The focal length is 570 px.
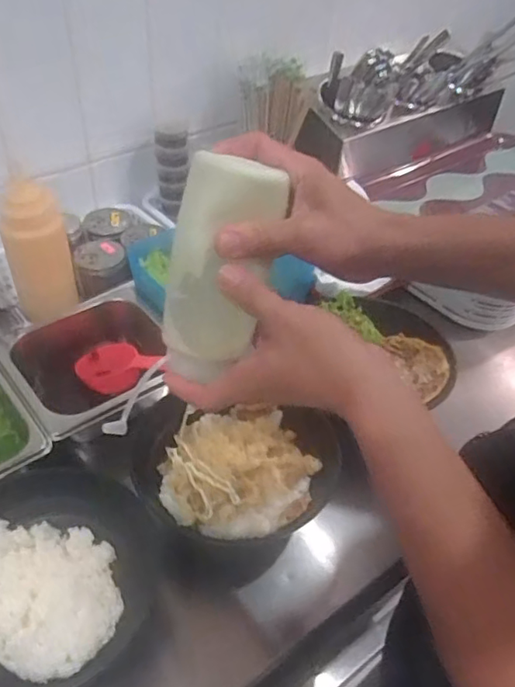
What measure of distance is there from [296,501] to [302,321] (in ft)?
0.67

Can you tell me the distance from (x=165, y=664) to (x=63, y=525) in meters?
0.14

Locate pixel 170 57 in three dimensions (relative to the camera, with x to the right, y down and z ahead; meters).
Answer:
(-0.120, -0.386, 0.811)

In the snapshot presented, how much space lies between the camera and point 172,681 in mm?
432

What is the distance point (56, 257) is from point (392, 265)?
0.37m

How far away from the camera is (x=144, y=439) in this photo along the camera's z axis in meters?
0.53

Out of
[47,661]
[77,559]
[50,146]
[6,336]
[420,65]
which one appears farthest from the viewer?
[420,65]

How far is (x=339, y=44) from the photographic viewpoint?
101.0cm

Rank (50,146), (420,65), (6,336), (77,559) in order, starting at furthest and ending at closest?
(420,65), (50,146), (6,336), (77,559)

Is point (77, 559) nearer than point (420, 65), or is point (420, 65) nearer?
point (77, 559)

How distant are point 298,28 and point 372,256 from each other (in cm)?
68.0

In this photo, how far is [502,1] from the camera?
1.20m

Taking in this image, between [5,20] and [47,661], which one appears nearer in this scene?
[47,661]

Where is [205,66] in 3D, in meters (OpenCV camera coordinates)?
(-0.077, -0.396, 0.860)

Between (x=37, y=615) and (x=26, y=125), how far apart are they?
571 millimetres

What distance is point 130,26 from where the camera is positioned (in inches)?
29.36

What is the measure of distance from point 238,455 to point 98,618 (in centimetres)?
17.3

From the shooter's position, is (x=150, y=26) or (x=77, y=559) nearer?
(x=77, y=559)

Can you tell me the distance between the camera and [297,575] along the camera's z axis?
0.50 m

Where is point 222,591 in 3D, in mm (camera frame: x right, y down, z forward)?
(-31, 224, 497)

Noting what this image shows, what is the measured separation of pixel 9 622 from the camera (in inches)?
16.21

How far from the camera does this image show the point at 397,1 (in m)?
1.05

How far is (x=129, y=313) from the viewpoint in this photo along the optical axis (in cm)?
66.4
